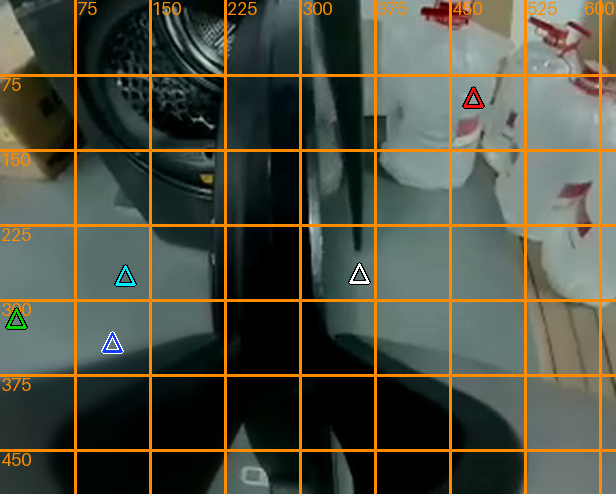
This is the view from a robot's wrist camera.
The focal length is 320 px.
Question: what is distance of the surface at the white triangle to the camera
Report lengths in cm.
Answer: 82 centimeters.

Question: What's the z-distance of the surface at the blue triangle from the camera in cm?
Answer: 80 centimeters.

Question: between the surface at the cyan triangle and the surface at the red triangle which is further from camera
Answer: The surface at the cyan triangle.

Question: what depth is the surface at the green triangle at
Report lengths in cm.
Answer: 84 centimeters.

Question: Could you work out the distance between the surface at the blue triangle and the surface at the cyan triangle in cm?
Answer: 20 centimeters.

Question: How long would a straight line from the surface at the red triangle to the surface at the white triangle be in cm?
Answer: 52 centimeters.

